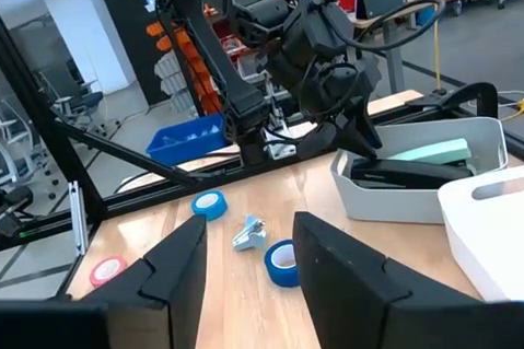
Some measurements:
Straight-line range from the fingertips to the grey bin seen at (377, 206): 0.411 m.
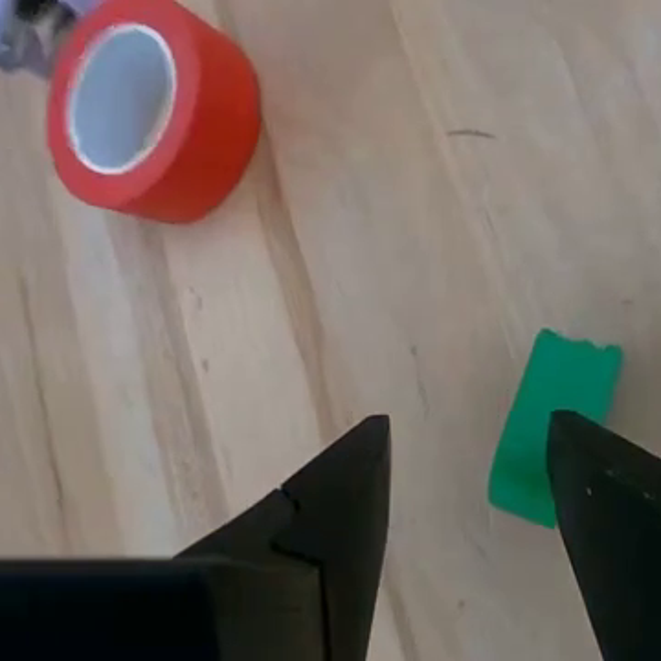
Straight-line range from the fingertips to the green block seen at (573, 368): 0.027 m.
